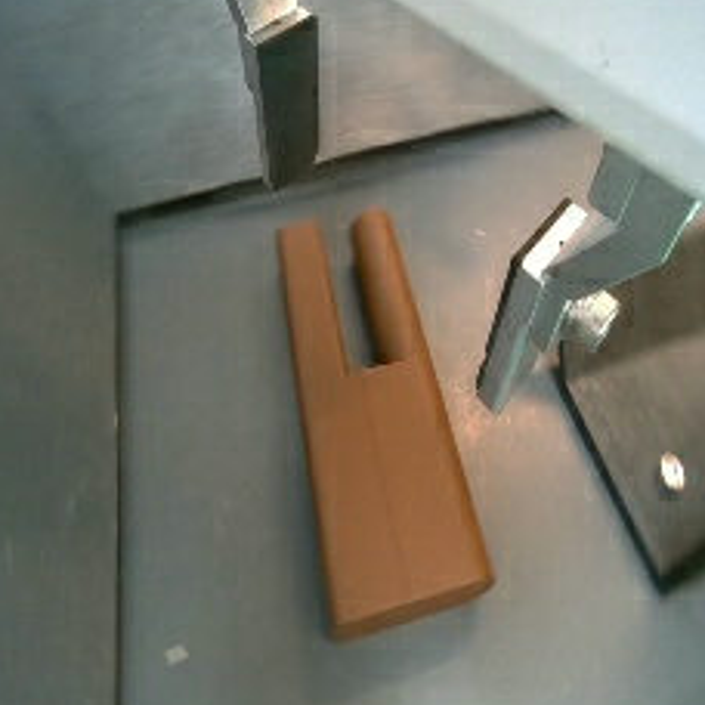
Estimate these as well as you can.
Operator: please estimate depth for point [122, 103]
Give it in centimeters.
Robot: About 26.9 centimeters from the camera.
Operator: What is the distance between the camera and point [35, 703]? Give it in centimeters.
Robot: 15.0 centimeters, roughly.
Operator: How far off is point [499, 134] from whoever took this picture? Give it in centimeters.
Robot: 32.6 centimeters or so.
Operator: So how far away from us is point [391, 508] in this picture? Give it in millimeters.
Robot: Roughly 184 millimeters from the viewpoint.
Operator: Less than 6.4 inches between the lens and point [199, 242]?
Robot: No.
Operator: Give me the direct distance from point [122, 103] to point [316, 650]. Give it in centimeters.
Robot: My estimate is 23.8 centimeters.
